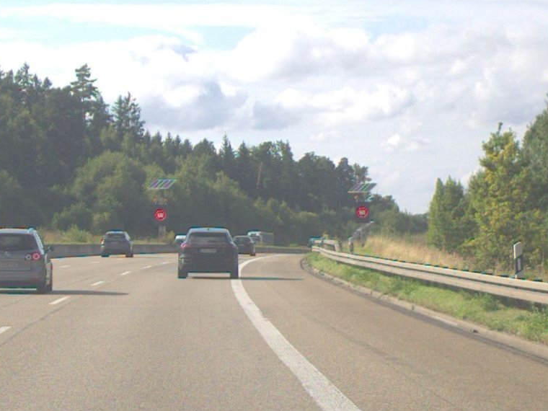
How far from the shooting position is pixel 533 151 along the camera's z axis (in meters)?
80.3

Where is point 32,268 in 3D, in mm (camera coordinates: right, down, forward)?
(-5504, 1431, 56148)

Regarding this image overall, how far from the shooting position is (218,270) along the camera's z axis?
7824cm

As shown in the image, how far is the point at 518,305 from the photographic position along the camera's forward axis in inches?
1643

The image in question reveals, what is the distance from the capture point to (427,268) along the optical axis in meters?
58.1

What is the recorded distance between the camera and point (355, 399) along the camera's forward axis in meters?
22.0

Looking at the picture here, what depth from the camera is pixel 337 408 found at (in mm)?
20886

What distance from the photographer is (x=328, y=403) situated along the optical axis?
21.6 meters

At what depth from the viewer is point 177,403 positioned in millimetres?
21403

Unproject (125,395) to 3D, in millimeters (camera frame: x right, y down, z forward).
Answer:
(-1358, 1723, 22521)

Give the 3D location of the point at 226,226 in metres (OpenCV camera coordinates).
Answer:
(-1.49, 0.67, 77.89)

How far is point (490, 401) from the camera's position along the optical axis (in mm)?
22002
